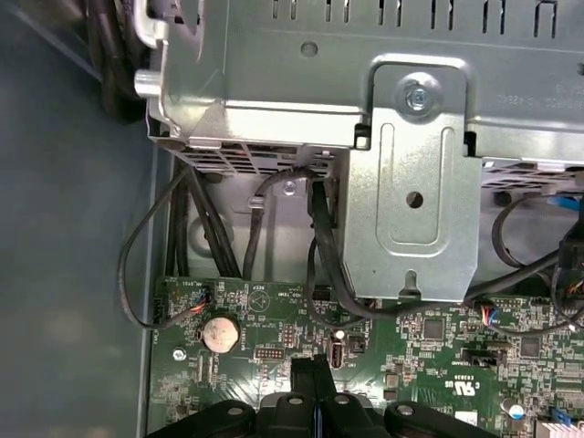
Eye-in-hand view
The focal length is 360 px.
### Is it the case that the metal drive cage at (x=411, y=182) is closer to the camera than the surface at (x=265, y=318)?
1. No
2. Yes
2.

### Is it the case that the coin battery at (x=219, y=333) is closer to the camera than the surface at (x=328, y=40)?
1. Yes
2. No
2.

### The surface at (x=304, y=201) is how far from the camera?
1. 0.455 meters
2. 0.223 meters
2.

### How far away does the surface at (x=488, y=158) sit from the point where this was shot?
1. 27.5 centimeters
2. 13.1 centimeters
2.

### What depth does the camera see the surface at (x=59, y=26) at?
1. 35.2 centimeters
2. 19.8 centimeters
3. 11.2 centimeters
3.

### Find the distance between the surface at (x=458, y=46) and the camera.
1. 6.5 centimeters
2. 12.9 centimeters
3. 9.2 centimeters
2.

